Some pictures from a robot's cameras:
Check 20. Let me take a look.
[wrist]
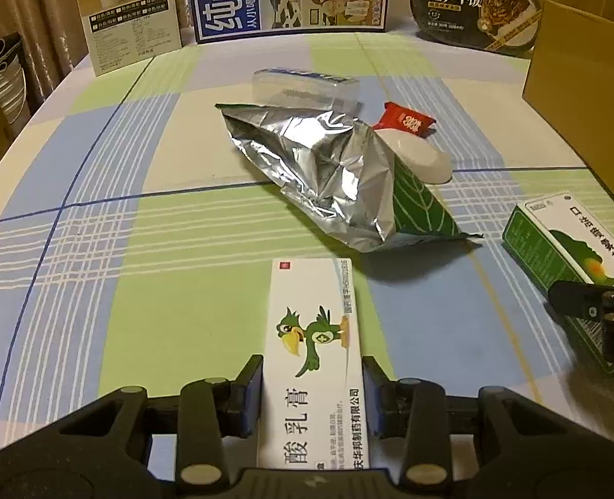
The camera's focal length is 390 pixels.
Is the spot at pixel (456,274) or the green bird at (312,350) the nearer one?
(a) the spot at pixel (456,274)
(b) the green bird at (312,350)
b
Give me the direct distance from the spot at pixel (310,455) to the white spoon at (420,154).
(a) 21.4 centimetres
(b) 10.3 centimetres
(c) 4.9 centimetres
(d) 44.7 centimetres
a
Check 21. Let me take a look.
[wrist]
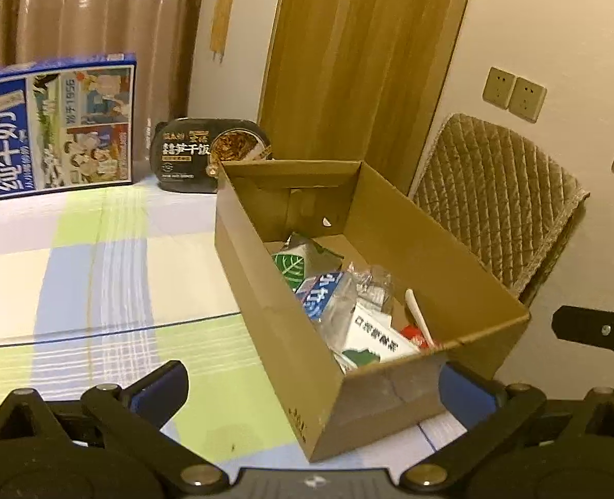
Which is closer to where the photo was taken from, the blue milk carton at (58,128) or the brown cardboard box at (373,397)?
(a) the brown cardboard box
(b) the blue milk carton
a
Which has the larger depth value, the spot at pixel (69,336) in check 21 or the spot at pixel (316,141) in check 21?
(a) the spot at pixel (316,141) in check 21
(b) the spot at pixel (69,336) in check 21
a
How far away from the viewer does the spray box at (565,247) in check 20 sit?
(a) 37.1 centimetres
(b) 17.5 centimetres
b
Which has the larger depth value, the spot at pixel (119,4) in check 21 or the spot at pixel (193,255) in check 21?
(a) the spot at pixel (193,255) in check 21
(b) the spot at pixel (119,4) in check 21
b
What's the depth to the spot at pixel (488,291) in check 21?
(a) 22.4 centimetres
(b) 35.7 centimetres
b
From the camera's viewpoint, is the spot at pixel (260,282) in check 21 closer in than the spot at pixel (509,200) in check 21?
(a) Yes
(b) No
a
